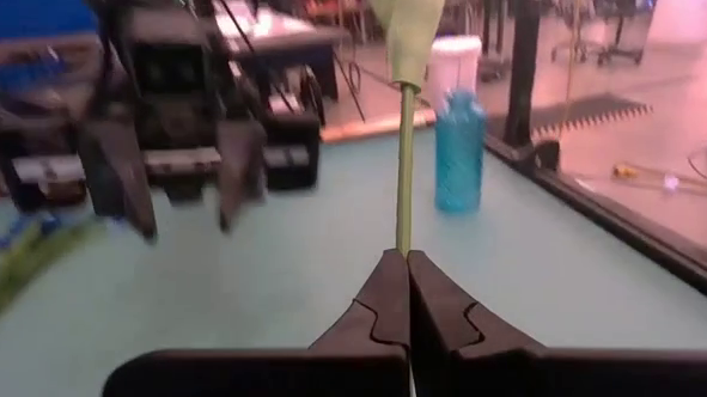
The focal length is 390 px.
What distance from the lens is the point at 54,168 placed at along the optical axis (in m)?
0.230

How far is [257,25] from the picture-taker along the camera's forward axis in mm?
1070

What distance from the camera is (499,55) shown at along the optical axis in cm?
430.2

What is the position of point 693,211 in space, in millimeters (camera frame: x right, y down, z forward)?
(1738, 64, 1896)

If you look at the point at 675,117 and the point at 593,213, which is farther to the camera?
the point at 675,117

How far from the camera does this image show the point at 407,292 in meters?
0.079

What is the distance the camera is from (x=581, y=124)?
2.953 meters

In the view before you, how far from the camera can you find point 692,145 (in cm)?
249.5

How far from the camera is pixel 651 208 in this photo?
1953 millimetres

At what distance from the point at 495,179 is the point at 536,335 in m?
0.254

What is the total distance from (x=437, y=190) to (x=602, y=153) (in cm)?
260.4

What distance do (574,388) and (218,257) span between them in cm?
41.8

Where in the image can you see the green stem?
(401, 240)

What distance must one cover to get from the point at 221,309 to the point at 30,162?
18.6 centimetres

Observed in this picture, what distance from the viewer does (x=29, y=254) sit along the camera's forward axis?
0.429 meters

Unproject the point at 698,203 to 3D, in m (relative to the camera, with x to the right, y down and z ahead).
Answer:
(1.804, 0.028, 1.940)

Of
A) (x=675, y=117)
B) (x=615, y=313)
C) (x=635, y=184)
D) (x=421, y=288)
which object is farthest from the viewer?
(x=675, y=117)

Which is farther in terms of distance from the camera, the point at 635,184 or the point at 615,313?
the point at 635,184
